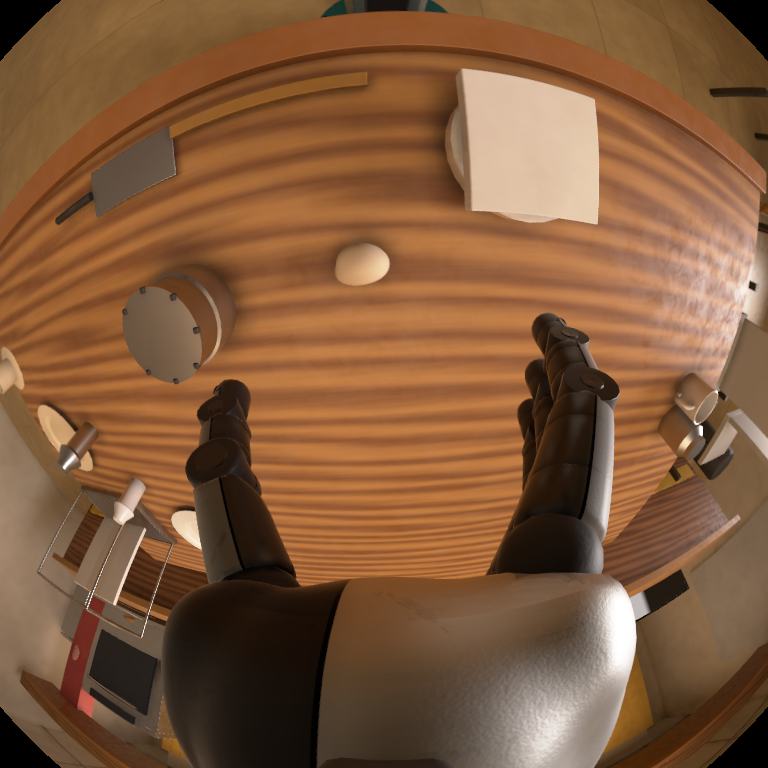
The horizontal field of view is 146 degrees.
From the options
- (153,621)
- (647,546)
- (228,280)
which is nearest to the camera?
(228,280)

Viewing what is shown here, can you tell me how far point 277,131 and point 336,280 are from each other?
0.213 meters

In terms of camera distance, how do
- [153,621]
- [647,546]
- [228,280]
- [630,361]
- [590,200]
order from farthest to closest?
[153,621] > [647,546] > [630,361] > [228,280] > [590,200]

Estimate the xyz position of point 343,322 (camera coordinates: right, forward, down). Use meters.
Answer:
(-0.055, 0.399, -0.083)

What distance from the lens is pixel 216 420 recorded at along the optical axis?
10.4cm

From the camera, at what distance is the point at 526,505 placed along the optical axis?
0.047 meters

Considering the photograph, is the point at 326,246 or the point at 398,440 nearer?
the point at 326,246

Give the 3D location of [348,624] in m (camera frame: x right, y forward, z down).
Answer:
(-0.004, 0.026, 0.027)

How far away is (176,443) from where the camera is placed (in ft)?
1.729

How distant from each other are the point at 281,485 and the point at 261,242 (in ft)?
1.556

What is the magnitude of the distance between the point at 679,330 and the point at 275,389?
2.567 ft

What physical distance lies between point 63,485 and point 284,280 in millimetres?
4634

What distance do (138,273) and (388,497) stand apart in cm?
63.0

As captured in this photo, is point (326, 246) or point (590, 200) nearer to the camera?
point (590, 200)

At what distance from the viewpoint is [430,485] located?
1.946ft

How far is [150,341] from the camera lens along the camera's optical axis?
298 millimetres

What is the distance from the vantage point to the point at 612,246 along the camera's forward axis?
328 mm

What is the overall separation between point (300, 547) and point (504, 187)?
2.990 feet

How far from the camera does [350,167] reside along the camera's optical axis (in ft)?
0.948

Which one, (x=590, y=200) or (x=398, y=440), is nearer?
(x=590, y=200)

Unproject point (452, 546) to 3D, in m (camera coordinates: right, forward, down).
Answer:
(0.195, 0.761, 0.463)

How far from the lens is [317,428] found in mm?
502

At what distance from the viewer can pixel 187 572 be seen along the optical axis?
1321mm
